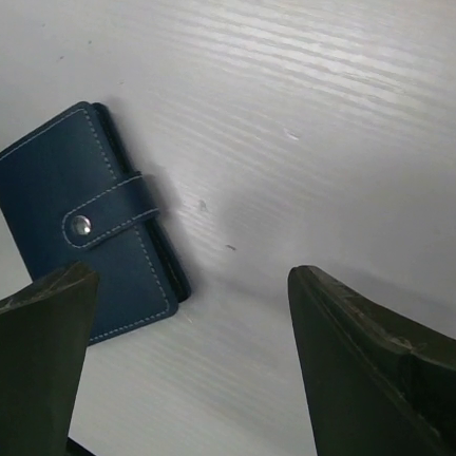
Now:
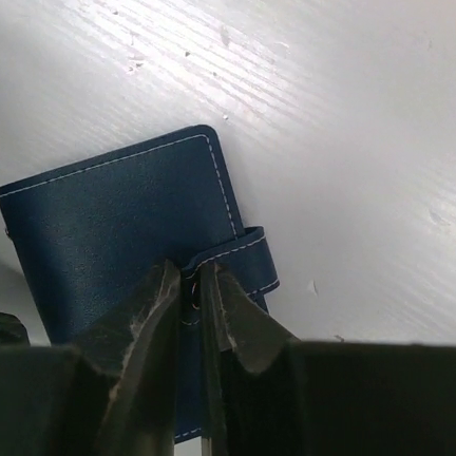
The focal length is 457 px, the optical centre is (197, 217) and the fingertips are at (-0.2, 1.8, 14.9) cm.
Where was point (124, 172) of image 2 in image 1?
[37, 146]
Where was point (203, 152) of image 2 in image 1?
[83, 121]
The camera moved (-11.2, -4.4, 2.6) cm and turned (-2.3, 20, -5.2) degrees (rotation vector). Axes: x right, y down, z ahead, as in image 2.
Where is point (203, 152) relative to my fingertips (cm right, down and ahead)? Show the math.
In image 1: (83, 121)
Lens distortion: small
With the camera's turn undone = (83, 121) rotated by (2.3, -20, 5.2) degrees = (-101, 64)
Shift in x = -101 − 203 = -304 px
Pixels from centre = -101 − 197 = -298 px
Depth = (focal length × move right − pixels from centre × move ahead) / shift = (457 × (-11.2) − (-298) × 2.6) / (-304) = (-5118.4 − (-774.8)) / (-304) = -4343.6 / (-304) = 14.3 cm
Right of the camera = (x − centre x) × depth / focal length = (203 − 197) × 14.3 / 457 = 0.2 cm
Down from the camera = (y − centre y) × depth / focal length = (152 − 217) × 14.3 / 457 = -2.0 cm
From the fingertips = (right, down, depth) − fingertips = (0.2, -2.0, 14.3) − (-0.2, 1.8, 14.9) = (0.4, -3.8, -0.6) cm
Between the fingers? no
